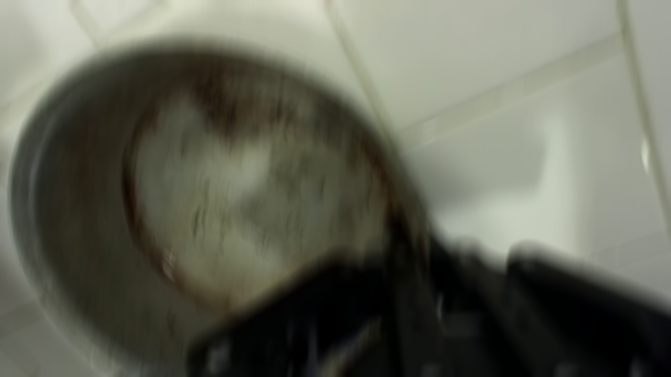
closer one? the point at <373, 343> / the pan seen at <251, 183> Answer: the point at <373, 343>
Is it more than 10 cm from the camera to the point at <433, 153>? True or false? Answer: true
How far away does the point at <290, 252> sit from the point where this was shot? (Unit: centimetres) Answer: approx. 21.2 cm
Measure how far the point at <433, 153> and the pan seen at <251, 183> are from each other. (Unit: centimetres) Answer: approx. 9.6 cm
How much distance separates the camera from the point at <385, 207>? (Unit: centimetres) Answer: approx. 18.7 cm
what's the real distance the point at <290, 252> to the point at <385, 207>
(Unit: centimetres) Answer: approx. 6.1 cm
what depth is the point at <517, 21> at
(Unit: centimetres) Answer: approx. 17.2 cm
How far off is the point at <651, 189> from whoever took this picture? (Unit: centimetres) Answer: approx. 19.6 cm
